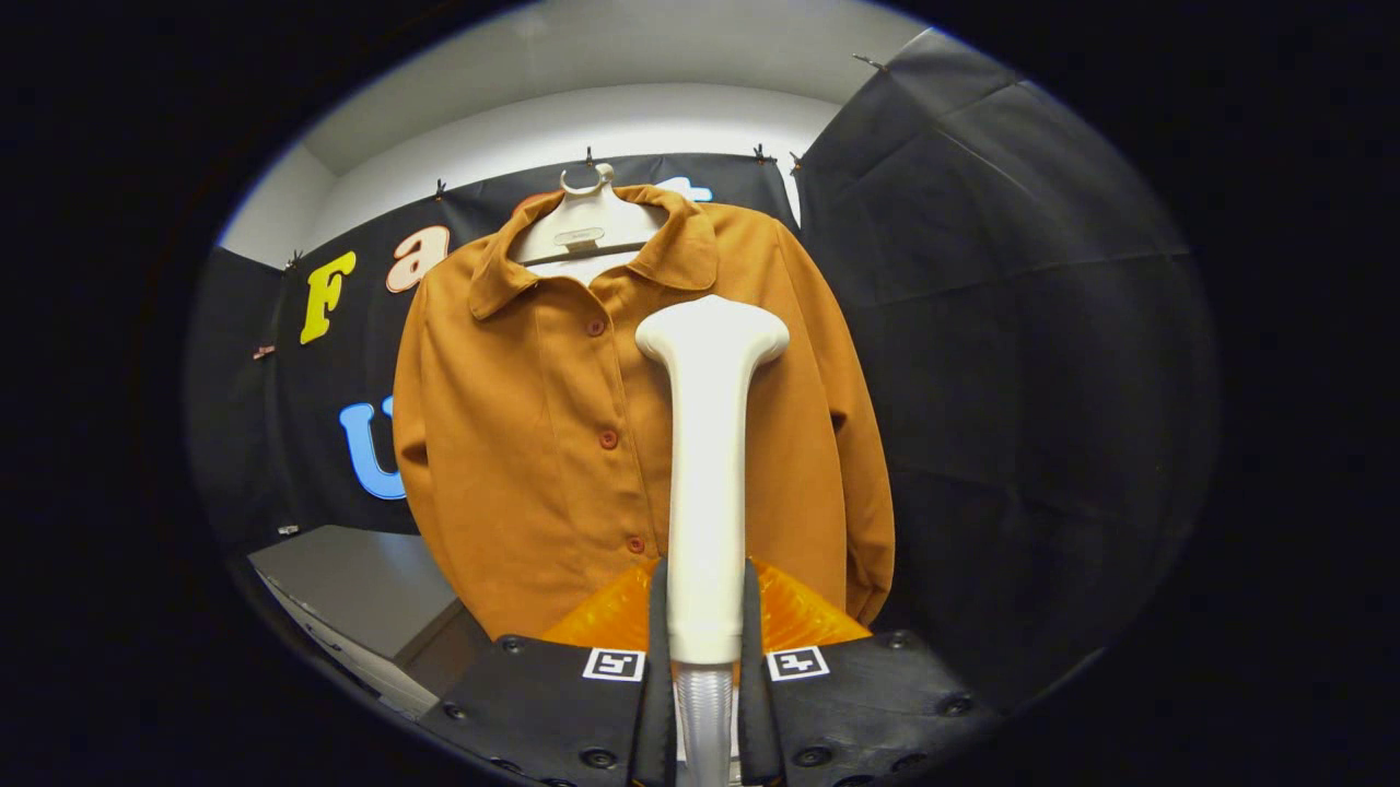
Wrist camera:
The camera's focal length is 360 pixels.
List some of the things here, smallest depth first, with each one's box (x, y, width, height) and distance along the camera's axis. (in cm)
- orange button-up shirt: [393, 186, 501, 451]; 26.5 cm
- white clothes hanger: [509, 163, 159, 103]; 30.2 cm

